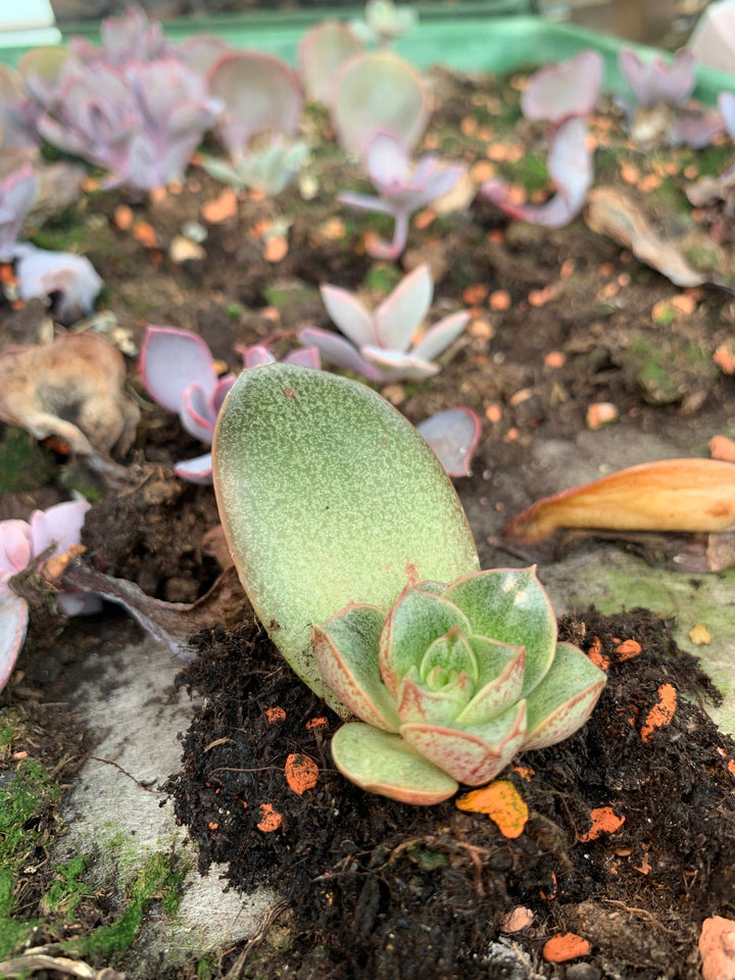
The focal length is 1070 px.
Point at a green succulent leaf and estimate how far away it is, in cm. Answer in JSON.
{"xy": [329, 504], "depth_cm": 12.3}
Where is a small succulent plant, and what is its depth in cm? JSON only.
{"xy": [385, 588], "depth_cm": 12.2}
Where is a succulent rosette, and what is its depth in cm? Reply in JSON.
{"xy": [451, 684], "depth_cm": 11.0}
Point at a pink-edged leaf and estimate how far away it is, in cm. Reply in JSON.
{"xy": [355, 664], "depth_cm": 11.0}
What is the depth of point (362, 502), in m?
0.124
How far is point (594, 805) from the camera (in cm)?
12.0
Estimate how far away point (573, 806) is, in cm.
11.8
